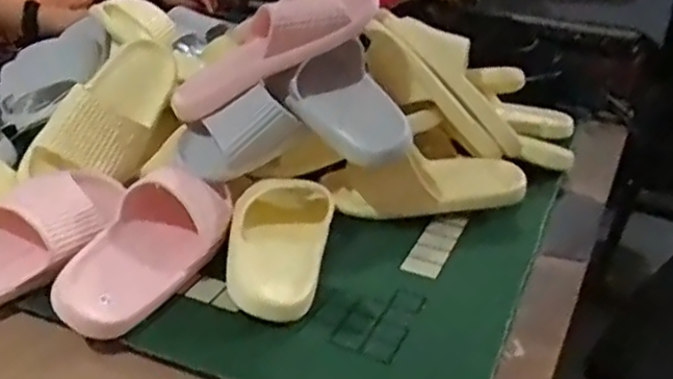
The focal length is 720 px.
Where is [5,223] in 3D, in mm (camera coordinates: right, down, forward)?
(-318, 33, 683)

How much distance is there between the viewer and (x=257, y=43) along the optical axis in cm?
81.5

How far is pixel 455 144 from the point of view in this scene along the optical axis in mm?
1044

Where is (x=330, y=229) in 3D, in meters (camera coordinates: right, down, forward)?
(-0.007, 0.045, 0.811)

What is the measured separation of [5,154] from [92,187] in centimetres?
23.3

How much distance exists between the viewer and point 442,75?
3.113 ft

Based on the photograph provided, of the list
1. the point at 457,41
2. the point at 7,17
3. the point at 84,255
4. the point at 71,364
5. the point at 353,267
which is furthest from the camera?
the point at 7,17

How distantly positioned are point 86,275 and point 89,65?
457mm

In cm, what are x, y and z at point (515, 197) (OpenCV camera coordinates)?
(22.1, 0.9, 91.0)

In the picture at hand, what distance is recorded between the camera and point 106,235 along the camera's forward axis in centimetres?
71.0

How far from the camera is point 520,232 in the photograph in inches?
36.00

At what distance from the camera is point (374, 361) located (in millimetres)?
655

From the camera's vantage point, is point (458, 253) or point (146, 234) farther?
point (458, 253)

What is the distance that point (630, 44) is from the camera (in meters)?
1.38

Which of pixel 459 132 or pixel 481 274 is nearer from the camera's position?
pixel 481 274

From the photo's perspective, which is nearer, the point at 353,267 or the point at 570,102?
the point at 353,267

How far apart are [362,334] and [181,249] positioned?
199mm

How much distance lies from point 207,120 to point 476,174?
1.237 feet

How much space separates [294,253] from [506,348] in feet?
0.73

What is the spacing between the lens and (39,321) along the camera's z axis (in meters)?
0.68

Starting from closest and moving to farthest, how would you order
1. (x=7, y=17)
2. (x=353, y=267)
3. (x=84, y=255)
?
(x=84, y=255)
(x=353, y=267)
(x=7, y=17)

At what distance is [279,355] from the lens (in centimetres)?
68.8

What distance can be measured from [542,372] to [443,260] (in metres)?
0.18
